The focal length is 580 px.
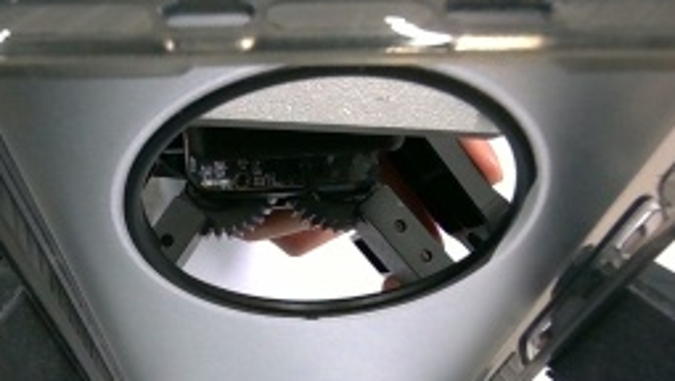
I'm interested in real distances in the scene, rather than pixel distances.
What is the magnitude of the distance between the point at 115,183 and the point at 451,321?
5.1 centimetres

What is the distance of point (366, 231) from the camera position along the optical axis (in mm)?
155

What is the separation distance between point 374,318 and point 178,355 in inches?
1.23

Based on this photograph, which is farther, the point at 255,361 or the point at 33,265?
the point at 255,361

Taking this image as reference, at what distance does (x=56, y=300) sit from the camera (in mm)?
70

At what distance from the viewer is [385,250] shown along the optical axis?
15.6 centimetres

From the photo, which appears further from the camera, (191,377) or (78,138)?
(191,377)

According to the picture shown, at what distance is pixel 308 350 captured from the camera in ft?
0.286

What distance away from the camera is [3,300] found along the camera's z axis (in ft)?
0.231

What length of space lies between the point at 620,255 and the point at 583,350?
24 millimetres

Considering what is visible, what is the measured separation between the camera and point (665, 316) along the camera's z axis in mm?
76

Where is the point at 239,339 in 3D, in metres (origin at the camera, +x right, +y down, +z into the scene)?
(-0.015, 0.022, 0.084)

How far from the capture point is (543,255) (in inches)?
2.90

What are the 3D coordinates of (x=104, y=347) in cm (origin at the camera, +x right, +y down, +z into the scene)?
(-3.6, 2.4, 8.3)

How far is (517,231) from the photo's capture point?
0.230 ft

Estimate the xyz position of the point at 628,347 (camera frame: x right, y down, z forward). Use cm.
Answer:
(3.9, 2.2, 8.2)

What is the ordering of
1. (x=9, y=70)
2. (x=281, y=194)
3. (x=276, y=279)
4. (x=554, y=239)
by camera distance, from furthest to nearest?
(x=276, y=279)
(x=281, y=194)
(x=554, y=239)
(x=9, y=70)

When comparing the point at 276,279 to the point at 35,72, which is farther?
the point at 276,279

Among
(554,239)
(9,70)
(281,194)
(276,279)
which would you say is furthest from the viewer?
(276,279)

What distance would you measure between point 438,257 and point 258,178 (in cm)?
5.2

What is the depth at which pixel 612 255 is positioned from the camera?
0.073m

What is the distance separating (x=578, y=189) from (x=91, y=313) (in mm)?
63
